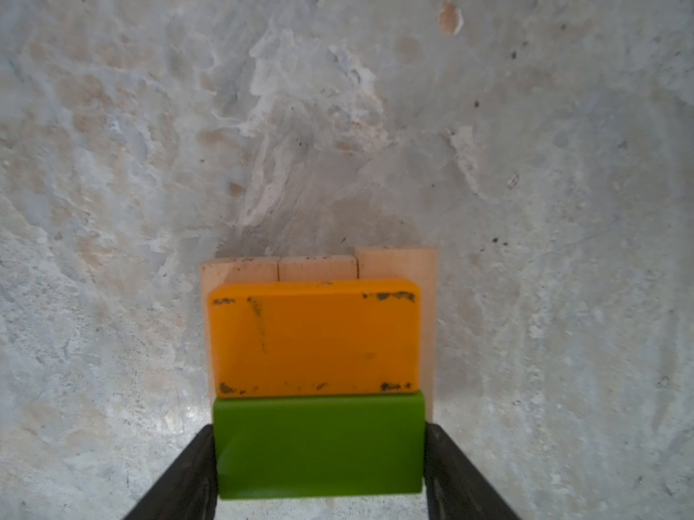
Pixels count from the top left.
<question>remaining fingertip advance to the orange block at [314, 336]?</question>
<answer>0.5 cm</answer>
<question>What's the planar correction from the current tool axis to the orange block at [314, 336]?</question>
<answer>Left by 0.1 cm / up by 3.4 cm</answer>
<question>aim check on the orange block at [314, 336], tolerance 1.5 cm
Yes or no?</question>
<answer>No</answer>
